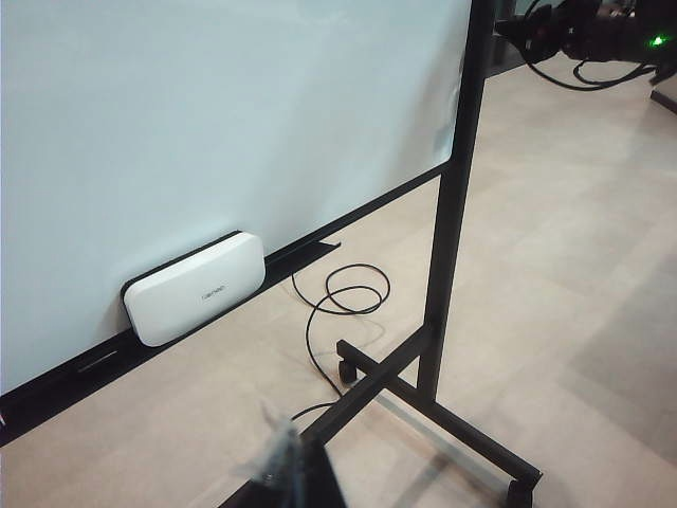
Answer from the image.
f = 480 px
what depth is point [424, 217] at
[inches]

Its depth is about 74.1 inches.

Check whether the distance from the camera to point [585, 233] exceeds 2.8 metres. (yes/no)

no

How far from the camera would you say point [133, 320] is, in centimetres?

38.5 centimetres or so.

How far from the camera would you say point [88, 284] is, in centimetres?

Close to 36.7 centimetres.

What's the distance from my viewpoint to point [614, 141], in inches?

Depth: 96.9 inches.

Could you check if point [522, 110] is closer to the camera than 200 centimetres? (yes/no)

no

